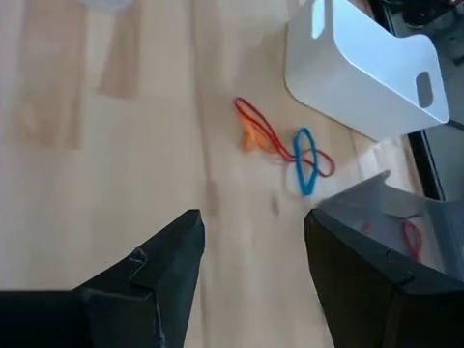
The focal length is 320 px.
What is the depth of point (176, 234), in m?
0.083
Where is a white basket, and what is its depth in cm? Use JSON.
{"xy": [362, 73], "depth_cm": 30.4}
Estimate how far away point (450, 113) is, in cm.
261.1
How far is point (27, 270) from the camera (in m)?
0.187
